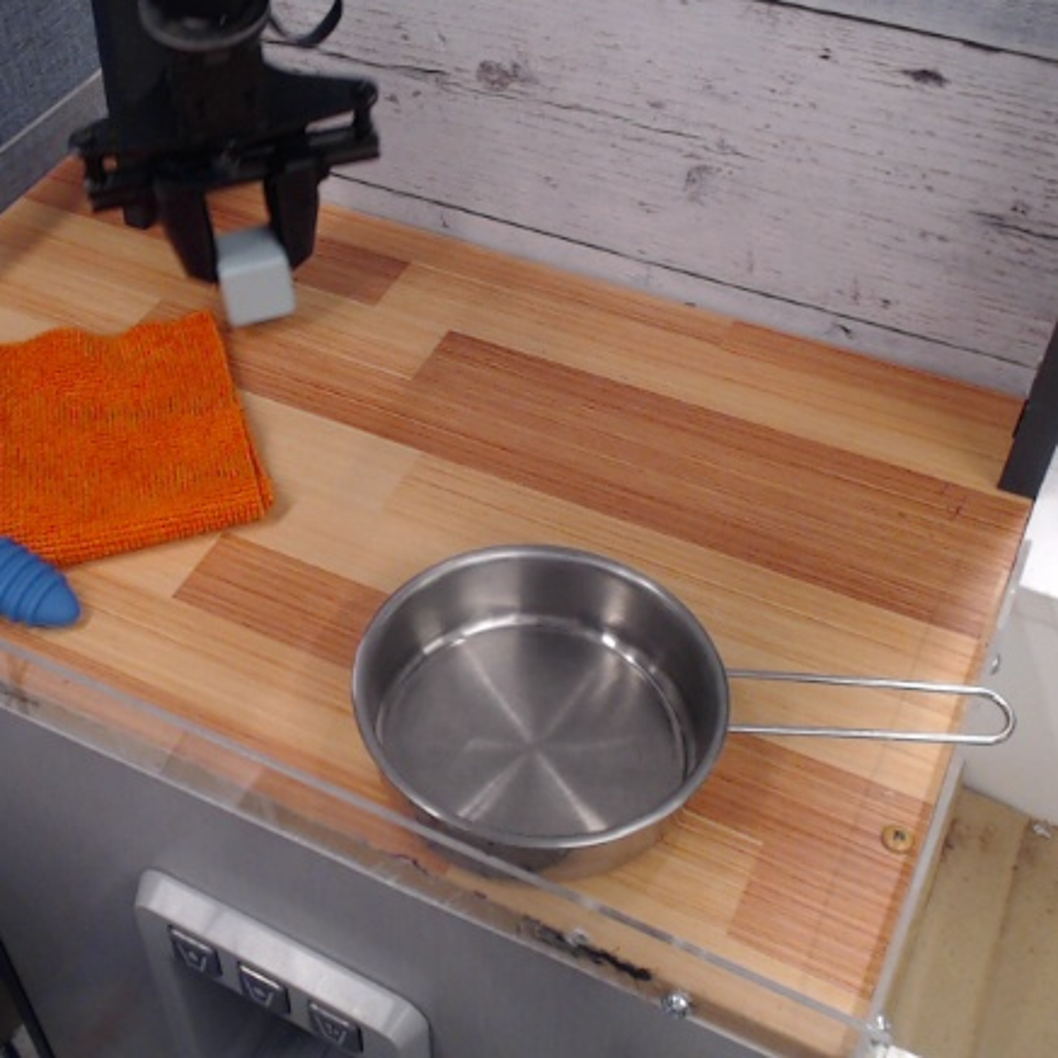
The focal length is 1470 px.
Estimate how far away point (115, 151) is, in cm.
48.1
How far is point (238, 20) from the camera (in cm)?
44.3
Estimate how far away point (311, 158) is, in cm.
49.8
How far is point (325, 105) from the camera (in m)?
0.49
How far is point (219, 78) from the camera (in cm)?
46.3
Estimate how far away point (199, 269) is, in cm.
52.7
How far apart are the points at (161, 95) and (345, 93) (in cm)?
6.2
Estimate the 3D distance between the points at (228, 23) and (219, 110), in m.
0.04
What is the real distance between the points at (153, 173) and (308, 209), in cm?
5.4
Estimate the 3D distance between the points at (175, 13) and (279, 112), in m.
0.06
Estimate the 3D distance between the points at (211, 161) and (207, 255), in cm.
3.5
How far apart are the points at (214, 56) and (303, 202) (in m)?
0.07
